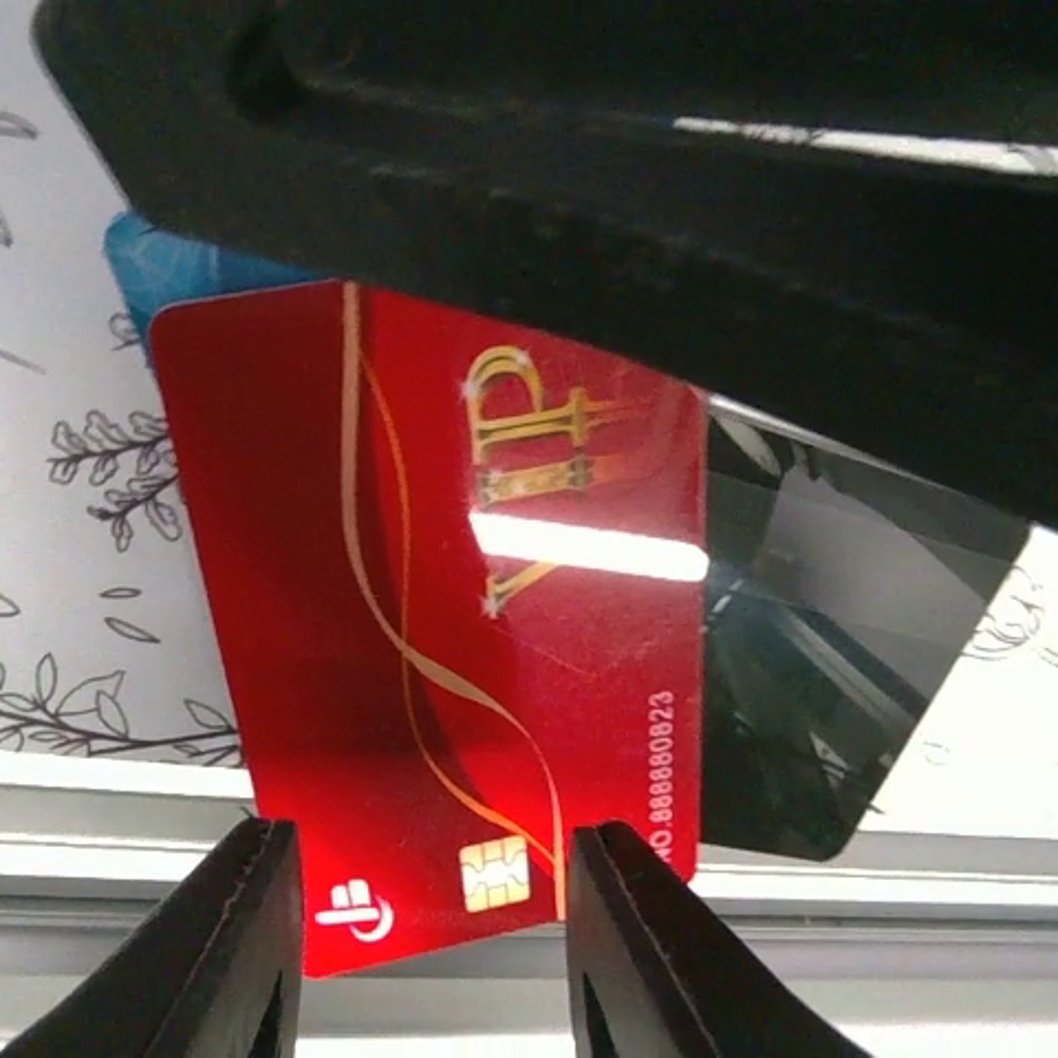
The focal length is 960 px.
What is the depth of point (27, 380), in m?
0.088
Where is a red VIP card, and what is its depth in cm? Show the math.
Pixel: (439, 463)
Edge pixels: (220, 648), (700, 534)
Size in the image = sqrt((700 - 220)**2 + (648 - 534)**2) = 493 px
Real size ~ 5.3 cm
Distance = focal length * real size / size in the image = 960 * 5.3 / 493 = 10.3 cm
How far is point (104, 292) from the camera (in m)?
0.086
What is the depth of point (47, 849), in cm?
11.5
